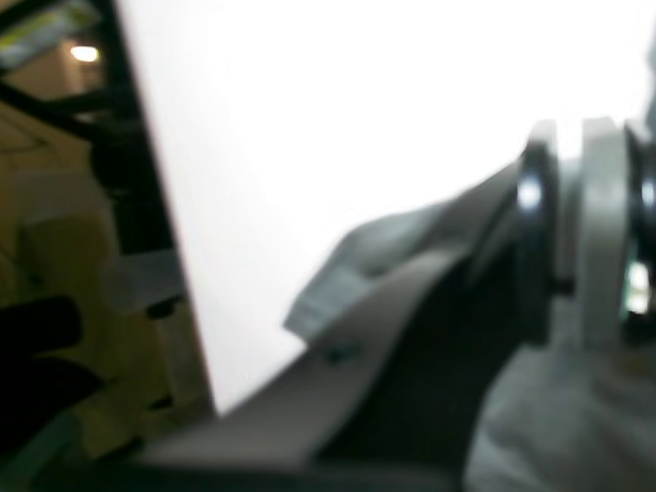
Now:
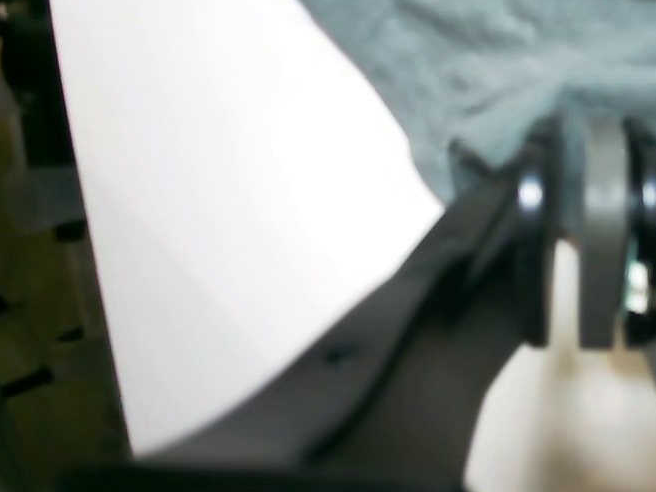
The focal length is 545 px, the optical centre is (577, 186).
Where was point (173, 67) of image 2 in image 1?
[256, 193]
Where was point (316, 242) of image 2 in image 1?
hidden
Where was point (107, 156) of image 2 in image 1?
[205, 270]
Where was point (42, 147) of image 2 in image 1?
[136, 235]
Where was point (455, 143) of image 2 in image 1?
hidden
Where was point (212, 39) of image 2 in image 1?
[287, 169]
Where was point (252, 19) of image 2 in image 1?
[319, 152]
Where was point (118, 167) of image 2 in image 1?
[214, 278]
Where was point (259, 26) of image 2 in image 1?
[325, 157]
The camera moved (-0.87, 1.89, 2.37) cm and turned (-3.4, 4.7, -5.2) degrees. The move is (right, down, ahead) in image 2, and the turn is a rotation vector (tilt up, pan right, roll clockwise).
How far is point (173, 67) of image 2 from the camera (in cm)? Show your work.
Same point in image 1: (256, 193)
Lens distortion: small
Corrected for the turn = (256, 193) rotated by (3.4, -4.7, 5.2) degrees = (194, 127)
Disparity in y = 127 - 67 = 60 px
Pixels from centre = 127 - 186 = -59 px
Depth = (focal length × move down - pixels from centre × move ahead) / disparity = (545 × 1.89 - (-59) × 2.37) / 60 = (1030.05 - (-139.83)) / 60 = 1169.88 / 60 = 19.5 cm
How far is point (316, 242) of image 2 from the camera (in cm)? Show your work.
Same point in image 1: hidden, so can't triangulate
Depth by eye ≈ 18.1 cm
